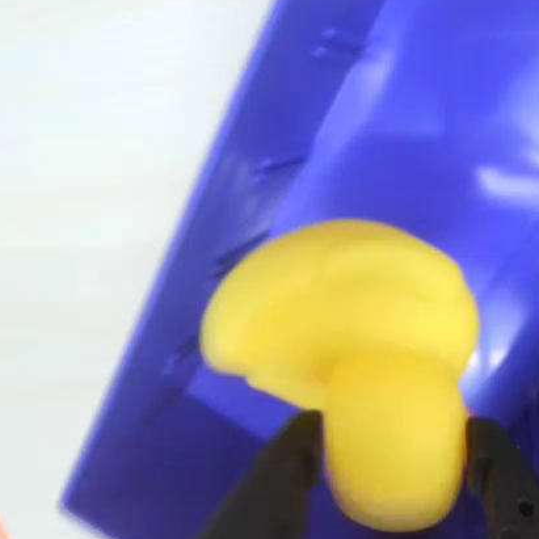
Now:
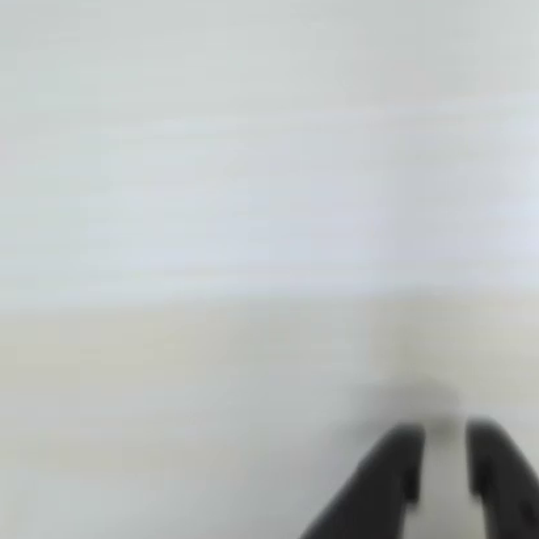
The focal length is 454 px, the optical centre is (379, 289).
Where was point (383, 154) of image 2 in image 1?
out of view
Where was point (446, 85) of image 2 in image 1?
out of view
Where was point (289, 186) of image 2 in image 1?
out of view
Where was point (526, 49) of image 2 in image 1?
out of view
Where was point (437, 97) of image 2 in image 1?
out of view
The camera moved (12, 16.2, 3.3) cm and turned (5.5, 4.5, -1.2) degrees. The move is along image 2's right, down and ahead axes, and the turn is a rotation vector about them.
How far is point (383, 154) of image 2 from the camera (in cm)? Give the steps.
Match in image 1: out of view, so can't triangulate
Depth by eye ≈ 12.8 cm
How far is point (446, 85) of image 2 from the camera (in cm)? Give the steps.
Match in image 1: out of view, so can't triangulate
Depth by eye ≈ 12.6 cm
